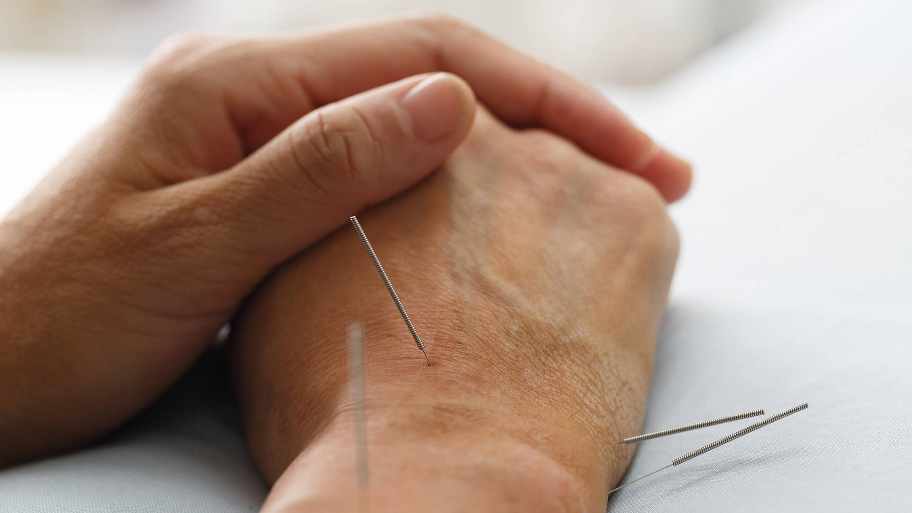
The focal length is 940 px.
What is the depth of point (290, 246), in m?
0.189
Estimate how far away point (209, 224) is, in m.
0.181
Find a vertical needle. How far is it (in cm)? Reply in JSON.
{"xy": [389, 285], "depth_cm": 16.4}
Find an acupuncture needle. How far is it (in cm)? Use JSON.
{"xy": [720, 441], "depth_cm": 16.8}
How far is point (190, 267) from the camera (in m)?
0.182
